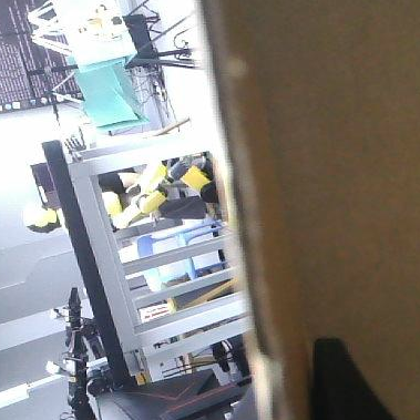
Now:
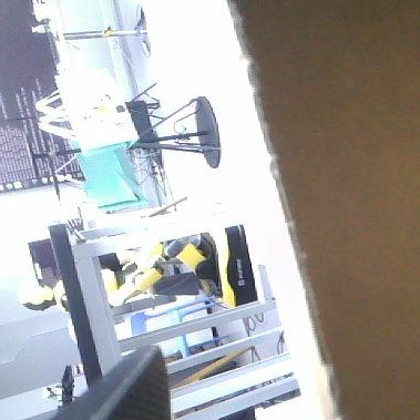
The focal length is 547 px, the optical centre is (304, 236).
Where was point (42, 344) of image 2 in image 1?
[52, 266]
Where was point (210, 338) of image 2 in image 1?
[216, 261]
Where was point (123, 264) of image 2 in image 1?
[127, 186]
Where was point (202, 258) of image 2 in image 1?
[206, 181]
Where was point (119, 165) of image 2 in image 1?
[118, 83]
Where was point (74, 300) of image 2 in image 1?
[74, 221]
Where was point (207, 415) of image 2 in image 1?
[215, 335]
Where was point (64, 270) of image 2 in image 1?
[61, 190]
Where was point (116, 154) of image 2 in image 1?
[115, 70]
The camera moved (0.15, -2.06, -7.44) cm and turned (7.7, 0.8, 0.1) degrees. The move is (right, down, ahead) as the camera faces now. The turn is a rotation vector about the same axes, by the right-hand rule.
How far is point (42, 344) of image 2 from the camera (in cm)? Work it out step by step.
Same point in image 1: (52, 266)
Lens distortion: small
Corrected for the turn = (52, 266) rotated by (-7.7, -0.8, -0.1) degrees = (38, 342)
Shift in x = 38 - 42 = -4 px, too small to triangulate
Estimated depth ≈ 466.6 cm
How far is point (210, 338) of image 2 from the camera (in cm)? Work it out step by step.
Same point in image 1: (216, 261)
Lens distortion: small
Corrected for the turn = (216, 261) rotated by (-7.7, -0.8, -0.1) degrees = (207, 336)
Shift in x = 207 - 210 = -3 px, too small to triangulate
Estimated depth ≈ 336.0 cm
